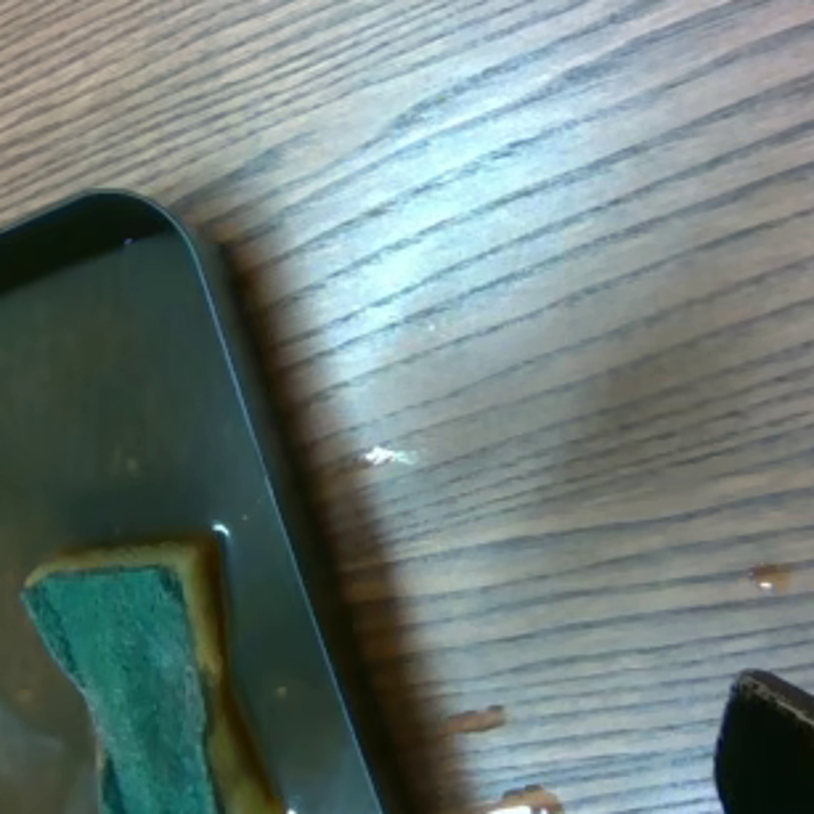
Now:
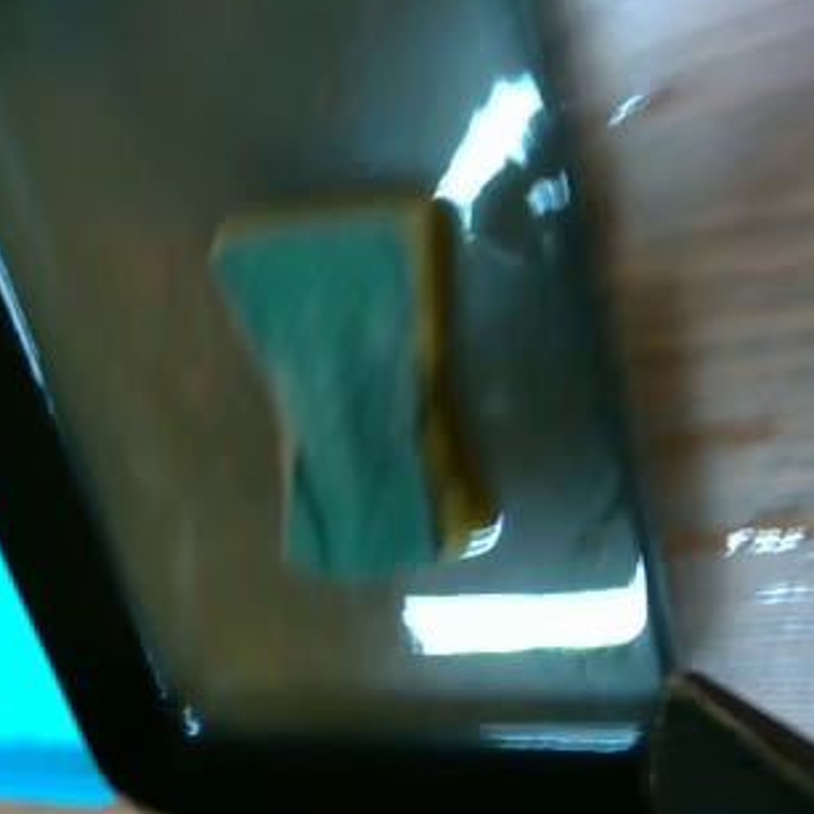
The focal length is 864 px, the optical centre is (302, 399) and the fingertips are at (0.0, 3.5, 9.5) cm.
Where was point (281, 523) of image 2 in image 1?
out of view
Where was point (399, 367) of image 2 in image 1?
[185, 681]
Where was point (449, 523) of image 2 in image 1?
out of view
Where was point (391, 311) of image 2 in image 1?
[175, 632]
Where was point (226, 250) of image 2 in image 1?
[36, 584]
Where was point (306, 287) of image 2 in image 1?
[102, 613]
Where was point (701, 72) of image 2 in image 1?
[410, 439]
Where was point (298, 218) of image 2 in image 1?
[94, 558]
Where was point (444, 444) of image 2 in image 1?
[234, 747]
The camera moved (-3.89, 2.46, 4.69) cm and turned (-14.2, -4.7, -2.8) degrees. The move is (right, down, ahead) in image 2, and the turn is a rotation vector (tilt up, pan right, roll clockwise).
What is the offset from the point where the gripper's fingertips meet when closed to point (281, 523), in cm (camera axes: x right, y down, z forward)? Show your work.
Same point in image 1: out of view, so can't triangulate
Depth by eye ≈ 26.7 cm
Right of the camera = (x − centre x) × depth ÷ focal length = (281 − 302) × 26.7 ÷ 864 = -0.6 cm
Down from the camera = (y − centre y) × depth ÷ focal length = (523 − 399) × 26.7 ÷ 864 = 3.8 cm
From the fingertips = (right, down, depth) − fingertips = (-0.6, 3.8, 26.7) − (0.0, 3.5, 9.5) = (-0.6, 0.3, 17.2) cm
Would the fingertips close on that exact spot? no
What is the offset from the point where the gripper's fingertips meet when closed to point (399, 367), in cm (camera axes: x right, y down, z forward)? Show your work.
Same point in image 1: (185, 681)
Lens distortion: small
With the camera's turn undone = (185, 681) rotated by (14.2, 4.7, 2.8) degrees = (253, 452)
Shift in x = 253 − 399 = -146 px
Pixels from centre = 253 − 302 = -49 px
Depth = (focal length × move right − pixels from centre × move ahead) ÷ shift = (864 × (-3.89) − (-49) × 4.69) ÷ (-146) = (-3360.96 − (-229.81)) ÷ (-146) = -3131.15 ÷ (-146) = 21.4 cm
Right of the camera = (x − centre x) × depth ÷ focal length = (399 − 302) × 21.4 ÷ 864 = 2.4 cm
Down from the camera = (y − centre y) × depth ÷ focal length = (367 − 399) × 21.4 ÷ 864 = -0.8 cm
From the fingertips = (right, down, depth) − fingertips = (2.4, -0.8, 21.4) − (0.0, 3.5, 9.5) = (2.4, -4.3, 11.9) cm
Would the fingertips close on that exact spot? no
